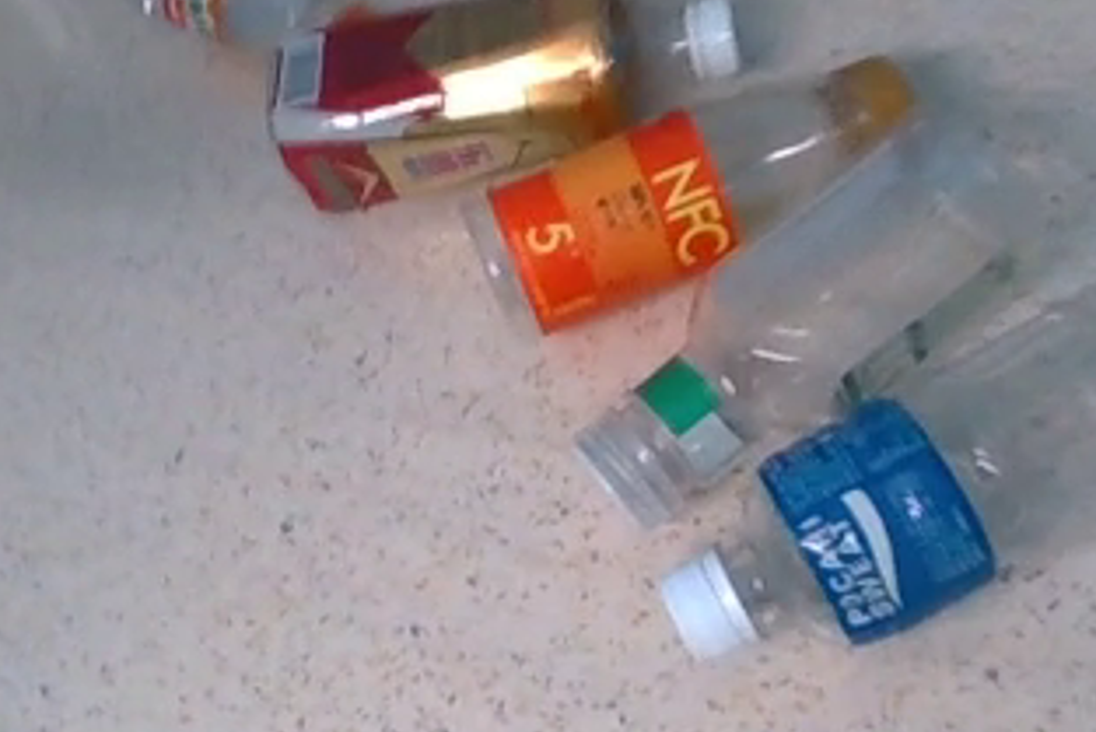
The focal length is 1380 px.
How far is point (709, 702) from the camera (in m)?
0.433
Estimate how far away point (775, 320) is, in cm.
42.9
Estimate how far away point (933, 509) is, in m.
0.375
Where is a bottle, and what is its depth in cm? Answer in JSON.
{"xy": [1034, 436], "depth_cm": 39.9}
